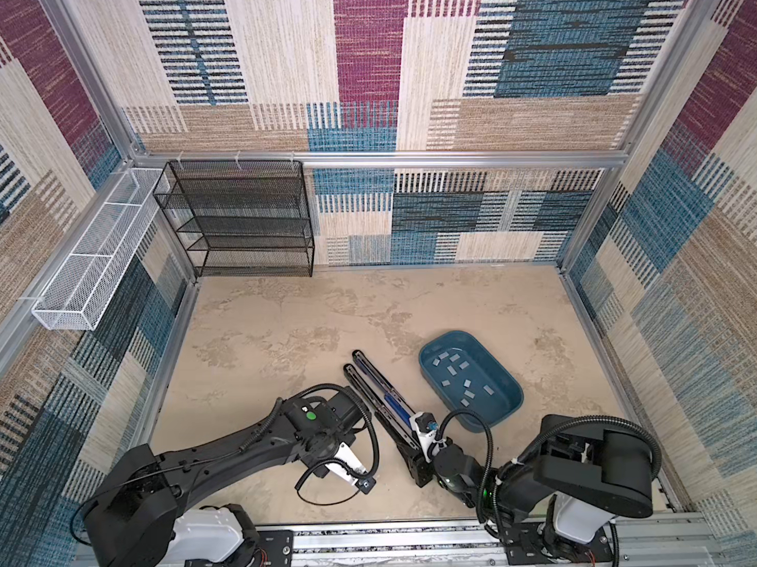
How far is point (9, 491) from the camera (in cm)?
62.3
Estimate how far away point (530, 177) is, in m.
1.044
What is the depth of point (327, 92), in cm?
85.5
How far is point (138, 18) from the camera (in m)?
0.741
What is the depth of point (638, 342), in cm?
95.9
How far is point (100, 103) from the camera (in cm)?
83.3
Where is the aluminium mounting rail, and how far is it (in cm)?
(370, 561), 74.3 cm
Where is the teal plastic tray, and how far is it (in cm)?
(466, 373), 99.3 cm
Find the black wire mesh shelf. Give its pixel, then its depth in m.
(234, 218), 1.123 m
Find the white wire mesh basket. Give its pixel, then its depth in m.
(71, 299), 0.712 m
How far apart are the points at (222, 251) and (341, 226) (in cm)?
37.9
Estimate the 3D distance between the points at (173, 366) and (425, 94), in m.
0.912
